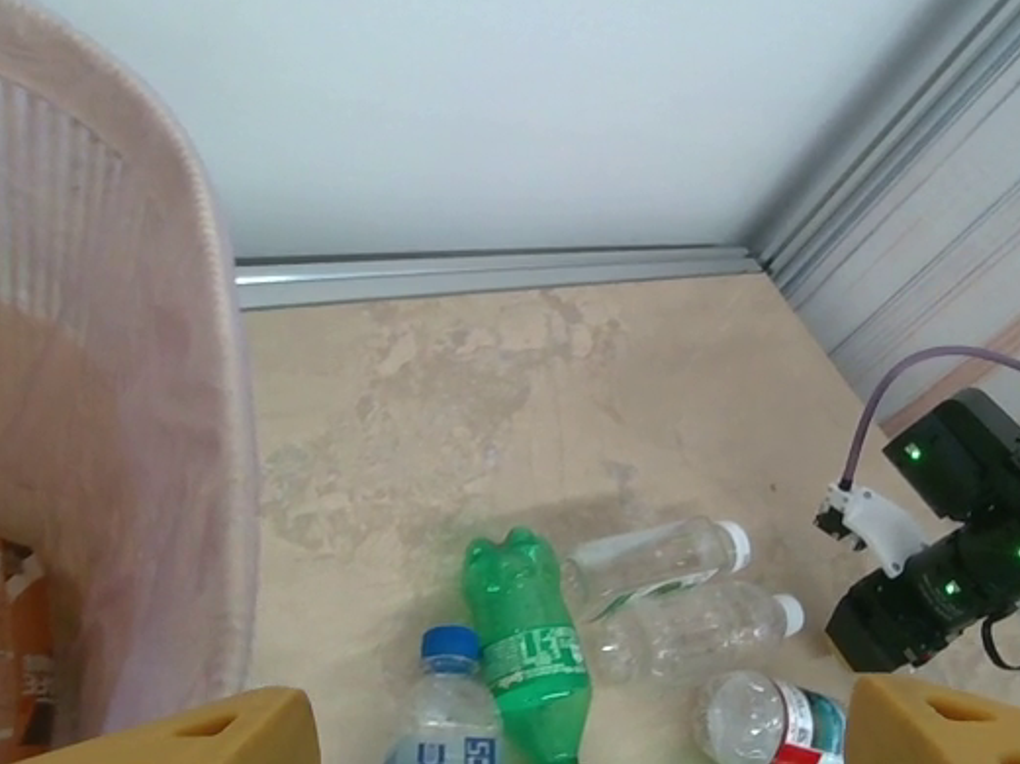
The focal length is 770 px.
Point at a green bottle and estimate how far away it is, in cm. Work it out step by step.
Pixel: (533, 659)
Edges: (487, 683), (582, 658)
Span in the image = sqrt((582 - 487)^2 + (683 - 658)^2) = 98 px
Real span ≈ 5.5 cm
Depth = focal length * real span / span in the image = 770 * 5.5 / 98 = 43.2 cm
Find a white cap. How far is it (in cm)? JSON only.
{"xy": [735, 527], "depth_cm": 56.7}
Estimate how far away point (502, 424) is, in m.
0.591
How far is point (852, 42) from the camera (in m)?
0.777
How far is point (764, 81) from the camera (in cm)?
76.3
